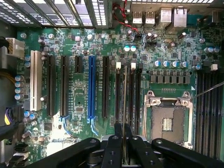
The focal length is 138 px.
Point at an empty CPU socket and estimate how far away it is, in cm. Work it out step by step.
Pixel: (167, 123)
Opposite edges: (152, 122), (183, 125)
Apparent span = √((183 - 152)² + (125 - 122)²) = 31 px
Physical span ≈ 4.8 cm
Distance from the camera = focal length · physical span / apparent span = 138 · 4.8 / 31 = 21.4 cm
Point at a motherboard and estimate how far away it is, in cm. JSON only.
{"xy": [80, 101], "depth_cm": 21.0}
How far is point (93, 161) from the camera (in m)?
0.094
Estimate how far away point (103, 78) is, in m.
0.202
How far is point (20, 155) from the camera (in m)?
0.202
